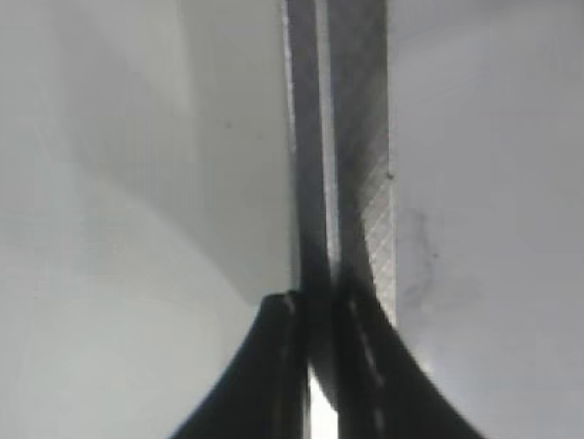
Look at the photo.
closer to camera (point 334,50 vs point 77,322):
point 334,50
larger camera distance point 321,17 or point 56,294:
point 56,294
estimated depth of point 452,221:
13.4 centimetres
